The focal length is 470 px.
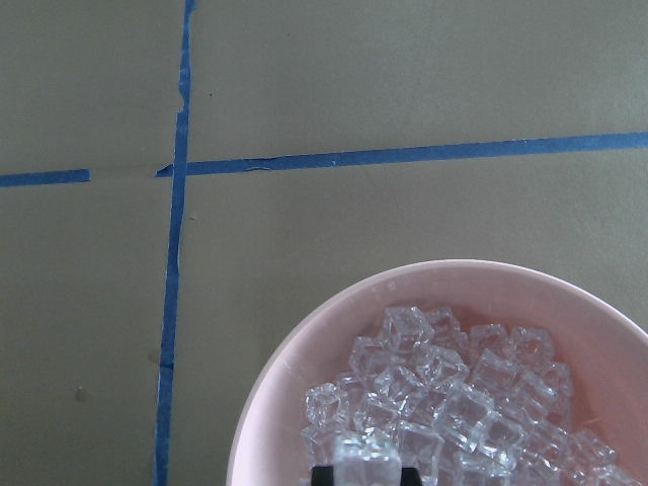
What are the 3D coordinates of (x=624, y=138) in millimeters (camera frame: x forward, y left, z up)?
(306, -196, 68)

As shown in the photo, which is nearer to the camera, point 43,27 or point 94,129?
point 94,129

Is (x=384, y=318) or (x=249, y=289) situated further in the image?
(x=249, y=289)

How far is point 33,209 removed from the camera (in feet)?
1.18

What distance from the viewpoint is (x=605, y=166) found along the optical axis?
30.4 cm

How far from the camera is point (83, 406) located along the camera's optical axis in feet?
1.06

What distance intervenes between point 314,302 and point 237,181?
10.4 cm

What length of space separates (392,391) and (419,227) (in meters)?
0.11

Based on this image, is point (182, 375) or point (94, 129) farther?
point (94, 129)

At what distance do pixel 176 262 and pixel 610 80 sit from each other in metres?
0.32

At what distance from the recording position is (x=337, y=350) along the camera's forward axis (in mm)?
257

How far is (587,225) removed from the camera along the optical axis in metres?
0.30

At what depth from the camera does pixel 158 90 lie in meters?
0.36

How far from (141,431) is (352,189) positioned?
8.55 inches

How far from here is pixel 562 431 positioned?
0.795 feet

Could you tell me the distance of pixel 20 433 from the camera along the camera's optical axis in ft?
1.07

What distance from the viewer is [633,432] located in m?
0.22

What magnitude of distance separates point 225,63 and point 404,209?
0.18m

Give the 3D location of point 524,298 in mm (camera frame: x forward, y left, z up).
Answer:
(222, -95, -27)

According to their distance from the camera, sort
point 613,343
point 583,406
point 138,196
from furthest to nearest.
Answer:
1. point 138,196
2. point 583,406
3. point 613,343

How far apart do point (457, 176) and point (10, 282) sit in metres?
0.34

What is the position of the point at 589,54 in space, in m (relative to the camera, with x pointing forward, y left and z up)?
(0.320, -0.181, 0.129)

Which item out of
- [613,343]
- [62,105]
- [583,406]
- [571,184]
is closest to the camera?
[613,343]
